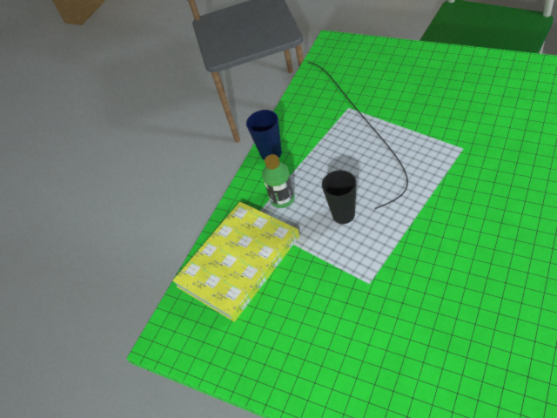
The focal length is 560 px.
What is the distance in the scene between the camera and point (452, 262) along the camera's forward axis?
1.101m

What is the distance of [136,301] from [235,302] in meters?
1.298

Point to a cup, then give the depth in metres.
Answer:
[268,138], 1.280 metres

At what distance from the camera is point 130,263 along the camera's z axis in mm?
2413

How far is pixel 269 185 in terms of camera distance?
120.2 cm

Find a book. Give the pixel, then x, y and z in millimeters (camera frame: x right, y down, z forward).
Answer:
[237, 260], at (-86, 107, 1164)

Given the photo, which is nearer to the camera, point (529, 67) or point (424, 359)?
point (424, 359)

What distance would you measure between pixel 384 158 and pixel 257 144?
0.296m

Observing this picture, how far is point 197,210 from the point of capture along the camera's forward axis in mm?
2525

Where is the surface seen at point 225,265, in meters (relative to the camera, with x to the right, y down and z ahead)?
(-0.109, 0.116, 1.162)

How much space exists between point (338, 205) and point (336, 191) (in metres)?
0.062

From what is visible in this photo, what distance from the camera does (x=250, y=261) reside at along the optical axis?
45.53 inches

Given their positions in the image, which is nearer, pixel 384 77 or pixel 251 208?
pixel 251 208

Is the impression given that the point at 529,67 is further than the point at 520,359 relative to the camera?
Yes

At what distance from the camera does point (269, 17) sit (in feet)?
8.294

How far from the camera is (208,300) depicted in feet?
3.672

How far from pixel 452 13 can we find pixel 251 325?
1.765 metres

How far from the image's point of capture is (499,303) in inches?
40.65

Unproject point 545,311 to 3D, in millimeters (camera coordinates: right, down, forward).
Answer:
(478, 183, 1008)
